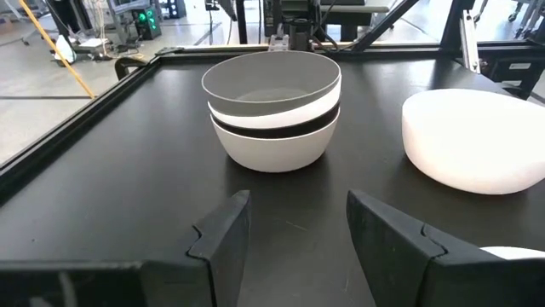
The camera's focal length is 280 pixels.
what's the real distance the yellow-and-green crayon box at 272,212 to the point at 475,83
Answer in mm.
This image doesn't seem to have a yellow-and-green crayon box in it.

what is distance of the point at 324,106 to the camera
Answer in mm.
Its depth is about 286 millimetres.

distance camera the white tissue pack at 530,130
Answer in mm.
I don't see a white tissue pack.

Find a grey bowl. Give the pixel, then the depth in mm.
272,78, 396 millimetres

